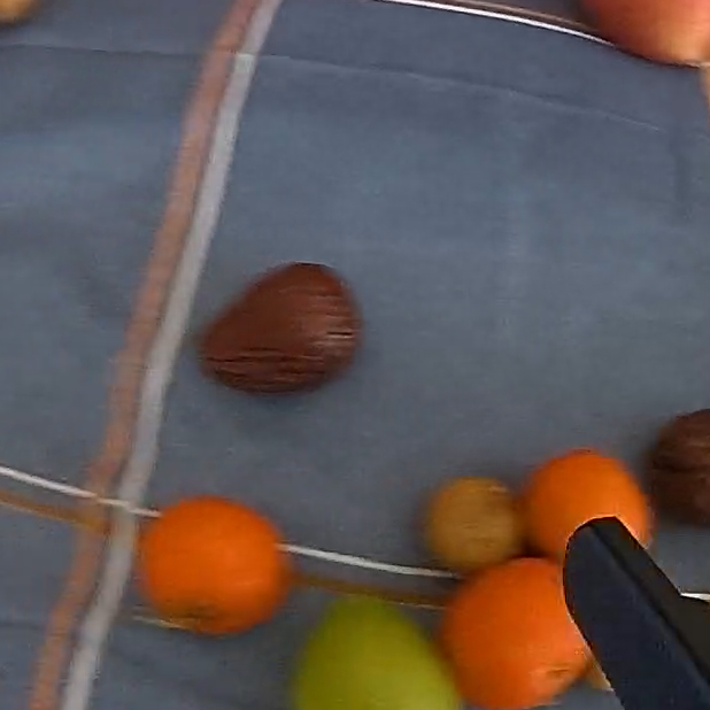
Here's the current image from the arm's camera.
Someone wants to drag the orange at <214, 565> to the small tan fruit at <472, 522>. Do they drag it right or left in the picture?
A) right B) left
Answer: A) right
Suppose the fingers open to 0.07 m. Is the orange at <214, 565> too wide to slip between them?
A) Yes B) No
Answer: B) No
